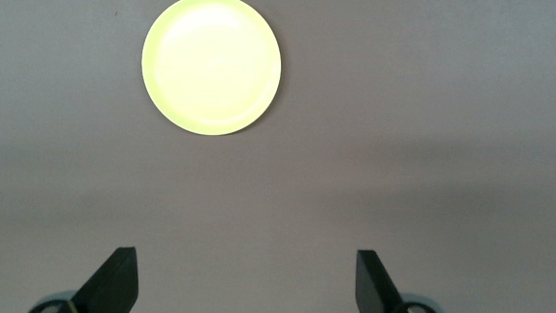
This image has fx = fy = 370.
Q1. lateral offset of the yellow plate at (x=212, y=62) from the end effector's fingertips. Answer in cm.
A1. Left 7.1 centimeters

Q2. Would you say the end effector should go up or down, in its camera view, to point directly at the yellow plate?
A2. Up

